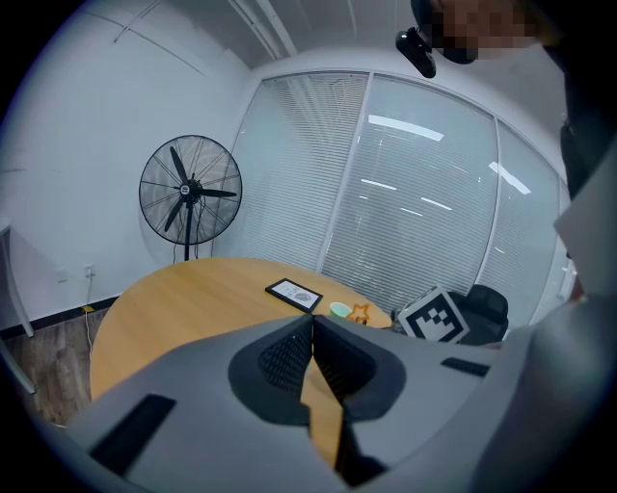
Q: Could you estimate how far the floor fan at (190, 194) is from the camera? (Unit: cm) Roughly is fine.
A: Estimated at 80 centimeters.
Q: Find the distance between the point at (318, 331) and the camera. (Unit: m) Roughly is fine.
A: Looks like 0.10 meters.
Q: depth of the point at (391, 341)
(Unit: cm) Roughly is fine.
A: About 6 centimeters from the camera.
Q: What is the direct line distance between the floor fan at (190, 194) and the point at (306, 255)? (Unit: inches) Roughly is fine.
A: Looks like 36 inches.
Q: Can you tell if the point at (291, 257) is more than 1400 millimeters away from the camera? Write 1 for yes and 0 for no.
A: 0
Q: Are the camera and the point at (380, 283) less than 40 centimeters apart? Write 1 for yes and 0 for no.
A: 0
